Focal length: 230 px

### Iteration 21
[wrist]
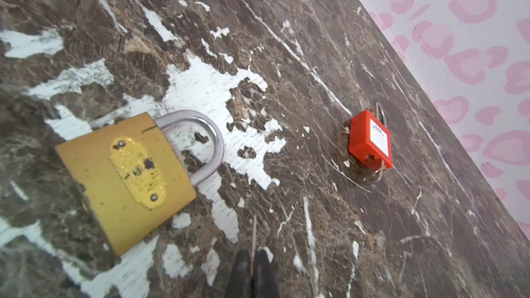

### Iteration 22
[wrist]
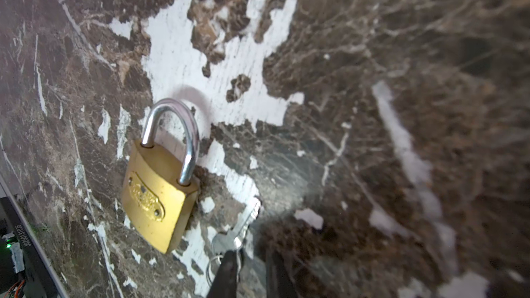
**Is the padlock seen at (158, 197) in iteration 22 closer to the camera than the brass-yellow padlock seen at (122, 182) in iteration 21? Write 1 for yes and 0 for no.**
0

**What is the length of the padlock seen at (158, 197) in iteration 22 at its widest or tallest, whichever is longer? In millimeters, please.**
Roughly 73 mm.

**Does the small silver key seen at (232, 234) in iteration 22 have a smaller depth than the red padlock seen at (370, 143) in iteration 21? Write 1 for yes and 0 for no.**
1

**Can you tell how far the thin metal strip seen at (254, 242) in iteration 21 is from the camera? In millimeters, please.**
Roughly 129 mm.

